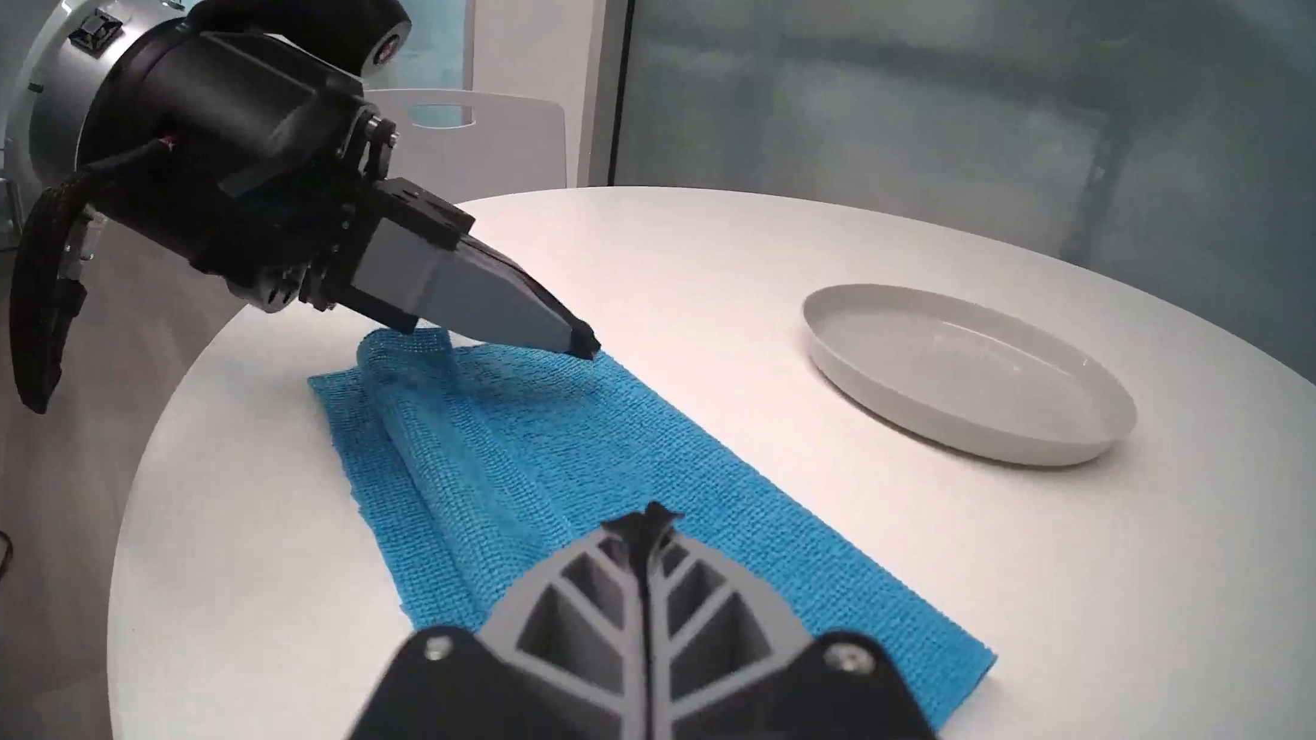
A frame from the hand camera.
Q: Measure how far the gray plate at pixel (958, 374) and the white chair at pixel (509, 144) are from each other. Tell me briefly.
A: Looks like 932 mm.
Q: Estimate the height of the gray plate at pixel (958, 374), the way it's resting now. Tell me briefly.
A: It stands 21 mm high.
